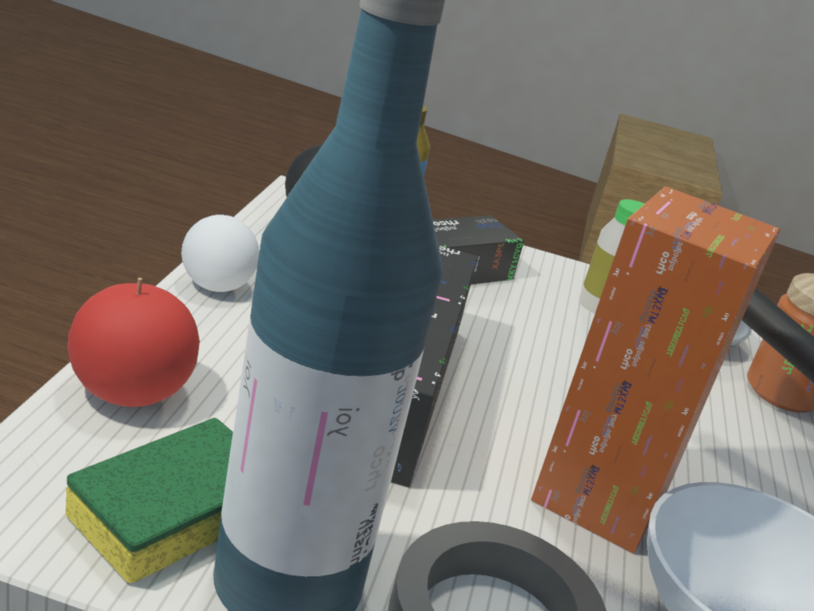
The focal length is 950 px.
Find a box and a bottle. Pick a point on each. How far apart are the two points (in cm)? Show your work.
Box: pixel (650, 361), depth ≈ 50.2 cm
Bottle: pixel (335, 338), depth ≈ 36.7 cm
Gap across the image ≈ 15.8 cm
Depth gap = 50.2 - 36.7 = 13.5 cm
Total distance = √(gap across the image² + depth gap²) = √(15.8² + 13.5²) = 20.8 cm
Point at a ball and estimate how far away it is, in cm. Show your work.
Location: (220, 253)
Edges: (193, 226), (247, 280)
Apparent size = √((247 - 193)² + (280 - 226)²) = 76 px
Physical size ≈ 5.5 cm
Distance = focal length · physical size / apparent size = 950 · 5.5 / 76 = 68.8 cm
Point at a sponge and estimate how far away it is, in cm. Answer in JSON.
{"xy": [153, 499], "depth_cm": 46.9}
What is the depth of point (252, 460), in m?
0.409
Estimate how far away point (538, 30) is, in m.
3.534
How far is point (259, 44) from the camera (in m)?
4.004
